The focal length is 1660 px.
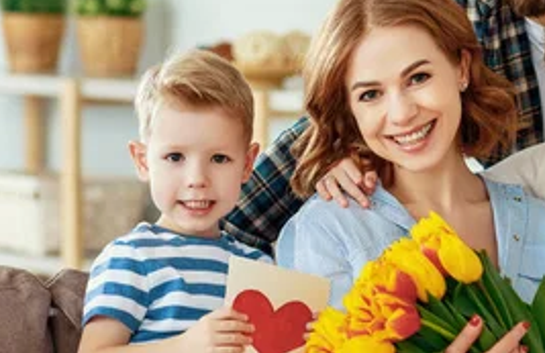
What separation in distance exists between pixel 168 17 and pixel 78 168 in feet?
1.98

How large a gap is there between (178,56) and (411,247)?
0.47 meters

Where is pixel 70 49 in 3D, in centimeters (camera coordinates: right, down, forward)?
(-60, -38, 497)

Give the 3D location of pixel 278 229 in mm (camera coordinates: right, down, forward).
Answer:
(10, 82, 2573)

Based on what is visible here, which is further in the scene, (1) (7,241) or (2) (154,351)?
(1) (7,241)

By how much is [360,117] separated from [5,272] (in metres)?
0.54

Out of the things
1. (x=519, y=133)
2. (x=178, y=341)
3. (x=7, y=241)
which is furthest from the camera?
(x=7, y=241)

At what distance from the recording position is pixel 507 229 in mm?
2230

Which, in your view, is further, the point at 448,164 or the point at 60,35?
the point at 60,35

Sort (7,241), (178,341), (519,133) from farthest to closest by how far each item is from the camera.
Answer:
1. (7,241)
2. (519,133)
3. (178,341)

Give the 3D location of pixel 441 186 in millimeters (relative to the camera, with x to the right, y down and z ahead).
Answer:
(232, 14, 2269)

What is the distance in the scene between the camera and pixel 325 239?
2204 millimetres

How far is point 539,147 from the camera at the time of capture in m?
2.43

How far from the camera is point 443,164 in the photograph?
2277mm

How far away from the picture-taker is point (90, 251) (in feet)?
14.7

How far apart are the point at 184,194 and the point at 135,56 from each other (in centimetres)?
249

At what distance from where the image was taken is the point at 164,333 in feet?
7.08

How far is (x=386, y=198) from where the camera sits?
224 centimetres

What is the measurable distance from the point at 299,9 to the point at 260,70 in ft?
1.78

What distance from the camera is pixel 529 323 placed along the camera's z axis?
6.83ft

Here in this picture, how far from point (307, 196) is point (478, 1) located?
499 millimetres

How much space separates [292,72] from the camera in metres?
4.06

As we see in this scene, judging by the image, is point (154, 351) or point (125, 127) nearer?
point (154, 351)
